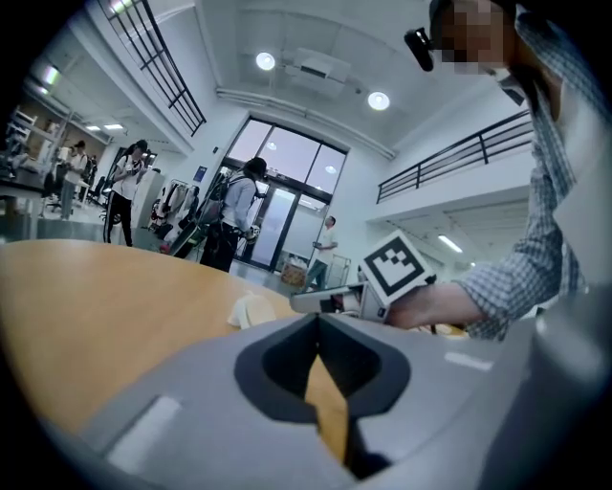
How far off is pixel (406, 223) from whoever took this picture, in metres? A rough figure will do. Just the number.
=> 3.2
How far back from the lens is pixel (304, 108), in metres? A rough figure will do. Just the number.
=> 2.9
Tell me if the dish @ (251, 311) is nearer to the camera than 0.13 metres.
=> no
